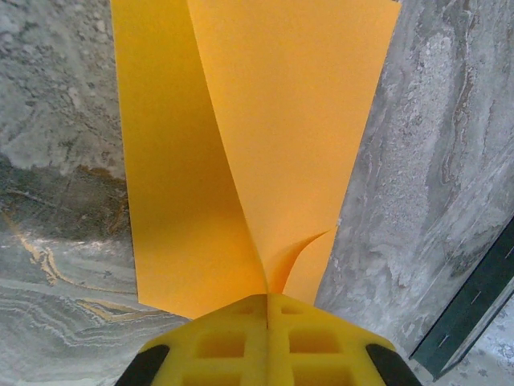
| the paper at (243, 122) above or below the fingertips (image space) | above |
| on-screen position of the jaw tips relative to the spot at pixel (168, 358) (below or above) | above |
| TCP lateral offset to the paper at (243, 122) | left 7 mm |
